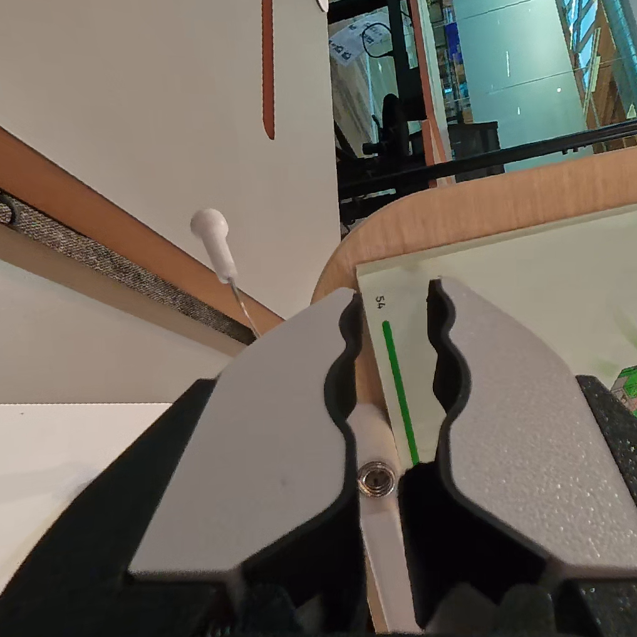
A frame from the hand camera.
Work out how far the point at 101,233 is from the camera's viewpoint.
about 26.8cm
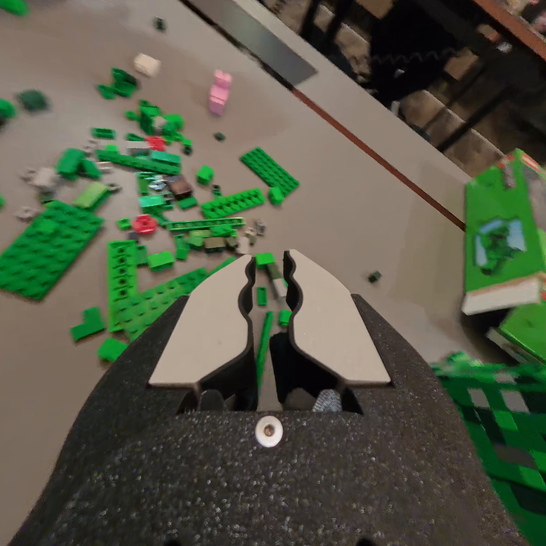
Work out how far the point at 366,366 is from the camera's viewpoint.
about 6.7cm
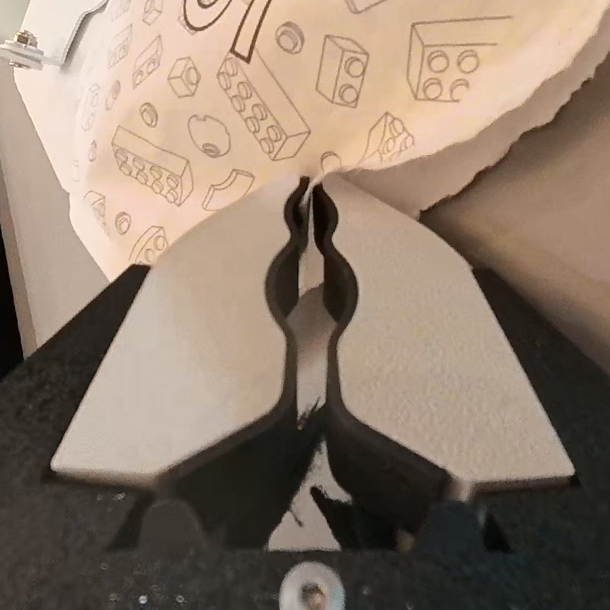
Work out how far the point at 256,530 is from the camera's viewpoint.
about 15.2cm
